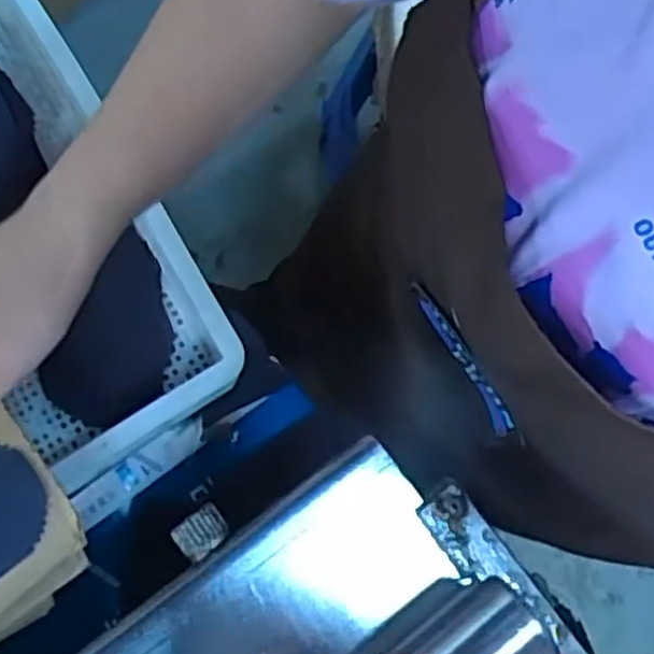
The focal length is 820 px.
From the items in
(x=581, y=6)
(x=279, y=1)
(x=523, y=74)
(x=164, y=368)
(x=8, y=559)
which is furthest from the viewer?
(x=164, y=368)

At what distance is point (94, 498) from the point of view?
21.79 inches

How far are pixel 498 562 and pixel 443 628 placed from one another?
0.047 m

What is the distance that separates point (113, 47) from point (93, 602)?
1.073m

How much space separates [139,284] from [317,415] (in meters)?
0.158

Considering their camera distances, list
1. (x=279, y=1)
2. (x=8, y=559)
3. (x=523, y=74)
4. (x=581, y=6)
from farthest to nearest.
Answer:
(x=8, y=559) → (x=279, y=1) → (x=523, y=74) → (x=581, y=6)

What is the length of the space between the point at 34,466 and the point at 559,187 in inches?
12.27

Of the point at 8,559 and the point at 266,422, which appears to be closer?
the point at 8,559

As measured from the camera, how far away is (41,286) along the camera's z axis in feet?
1.135

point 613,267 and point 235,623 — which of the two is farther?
point 235,623

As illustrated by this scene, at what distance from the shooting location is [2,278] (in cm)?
33.9

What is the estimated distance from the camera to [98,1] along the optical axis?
1338 mm

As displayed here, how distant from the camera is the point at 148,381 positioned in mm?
539

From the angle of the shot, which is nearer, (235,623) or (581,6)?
(581,6)

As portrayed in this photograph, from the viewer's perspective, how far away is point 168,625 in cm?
34.9

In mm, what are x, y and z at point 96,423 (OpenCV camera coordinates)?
(-148, 61, 525)

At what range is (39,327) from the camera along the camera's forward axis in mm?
348

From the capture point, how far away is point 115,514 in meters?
0.556

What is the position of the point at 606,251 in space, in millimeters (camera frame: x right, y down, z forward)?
(81, -23, 246)

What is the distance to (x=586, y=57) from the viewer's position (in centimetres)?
22.1

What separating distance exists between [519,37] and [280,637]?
0.254m

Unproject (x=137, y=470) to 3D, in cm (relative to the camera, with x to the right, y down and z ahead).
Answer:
(-13.1, 9.8, 56.6)
